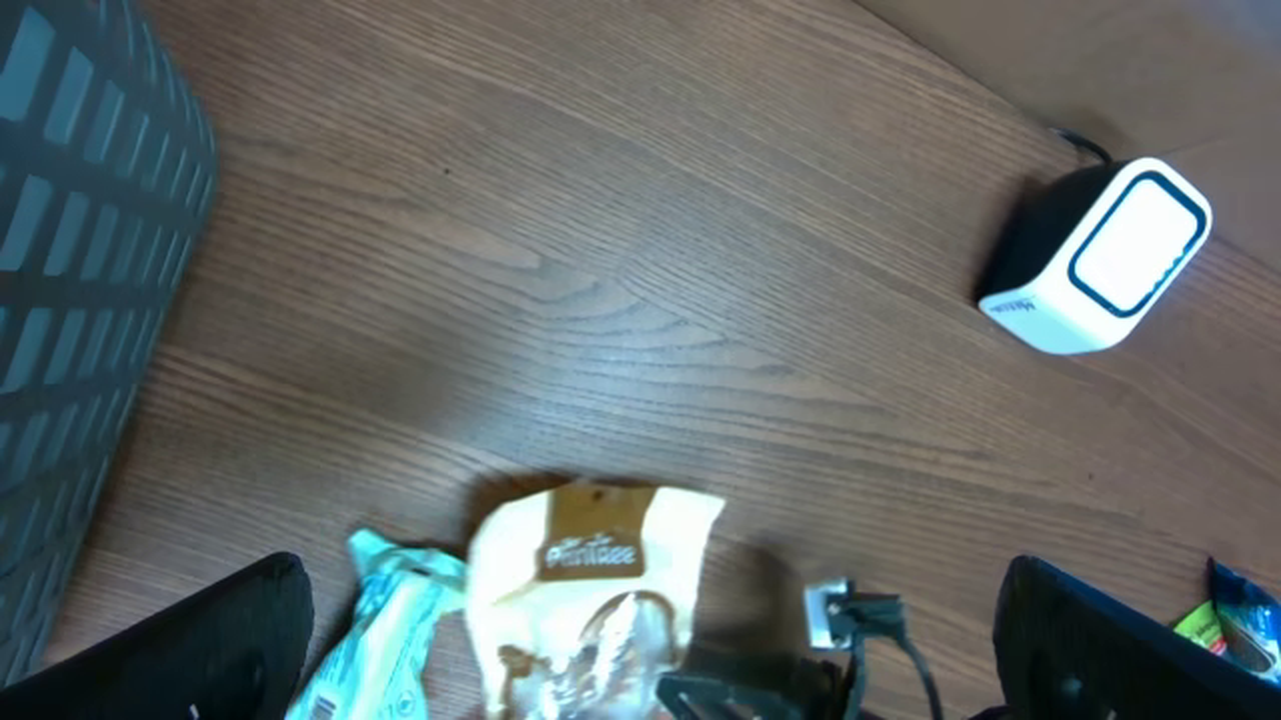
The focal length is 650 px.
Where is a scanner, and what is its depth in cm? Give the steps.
Location: (1101, 249)
Opposite edges: (1033, 202), (1154, 304)
Span in the image = √((1154 - 1033)² + (304 - 202)²) = 158 px
Physical span ≈ 10.7 cm
Depth = focal length · physical span / span in the image = 650 · 10.7 / 158 = 44.0 cm
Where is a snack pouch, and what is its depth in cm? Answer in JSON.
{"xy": [591, 561], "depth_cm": 39.0}
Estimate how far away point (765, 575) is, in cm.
45.1
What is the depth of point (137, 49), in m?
0.225
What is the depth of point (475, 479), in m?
0.391
